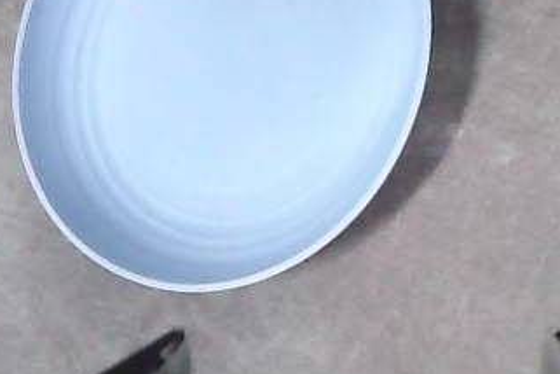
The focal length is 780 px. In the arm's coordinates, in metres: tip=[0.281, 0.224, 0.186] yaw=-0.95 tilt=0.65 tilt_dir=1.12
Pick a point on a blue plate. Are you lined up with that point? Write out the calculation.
Blue plate: at (220, 62)
Where the gripper would land, going straight down: (534, 353)
Gap right in the image: about -0.135 m
Gap up in the image: about 0.127 m
Image right, in the arm's axes = (cos(yaw), sin(yaw)) = (cos(-0.95), sin(-0.95)) = (0.582, -0.813)
Image up, in the arm's axes = (-sin(yaw), cos(yaw)) = (0.813, 0.582)
Move = gap right * image right + gap up * image up = -0.135 * (0.582, -0.813) + 0.127 * (0.813, 0.582) = (0.025, 0.184) m
New position = tip + move = (0.281, 0.224) + (0.025, 0.184) = (0.306, 0.408) m
Distance to move = sqrt(0.025^2 + 0.184^2) = 0.186 m
Lined up (within 0.02 m)? 0.186 >= 0.02, so no
